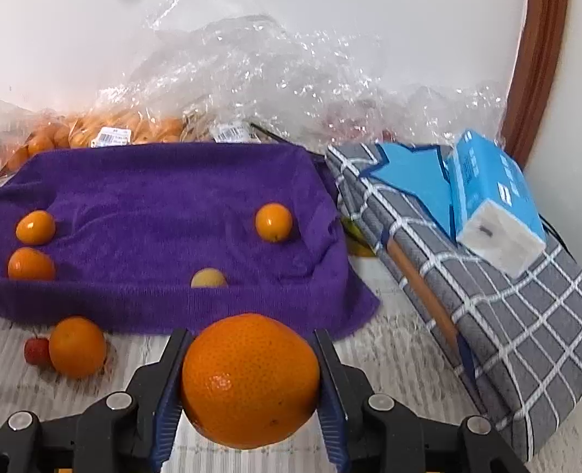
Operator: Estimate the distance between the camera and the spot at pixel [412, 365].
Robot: 0.221 m
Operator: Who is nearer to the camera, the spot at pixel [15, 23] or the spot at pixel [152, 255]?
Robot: the spot at pixel [152, 255]
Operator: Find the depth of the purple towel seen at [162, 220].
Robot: 0.291 m
